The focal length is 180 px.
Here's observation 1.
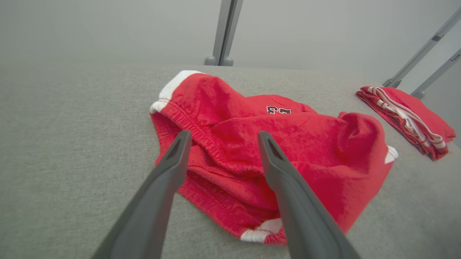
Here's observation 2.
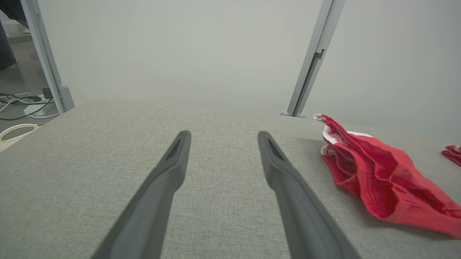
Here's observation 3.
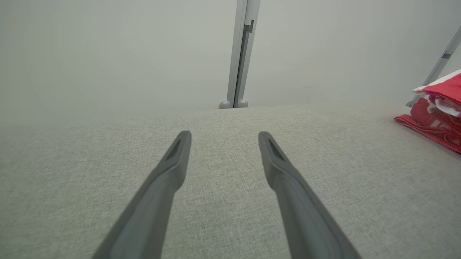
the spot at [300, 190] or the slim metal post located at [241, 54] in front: The spot at [300, 190]
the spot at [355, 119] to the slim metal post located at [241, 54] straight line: 393 mm
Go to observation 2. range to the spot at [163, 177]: 73 mm
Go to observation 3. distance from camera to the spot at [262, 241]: 134 mm
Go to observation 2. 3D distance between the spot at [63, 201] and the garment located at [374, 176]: 361 mm
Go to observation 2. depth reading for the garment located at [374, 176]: 202 mm
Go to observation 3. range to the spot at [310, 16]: 561 mm
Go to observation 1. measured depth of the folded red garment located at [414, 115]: 317 mm
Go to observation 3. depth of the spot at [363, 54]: 695 mm
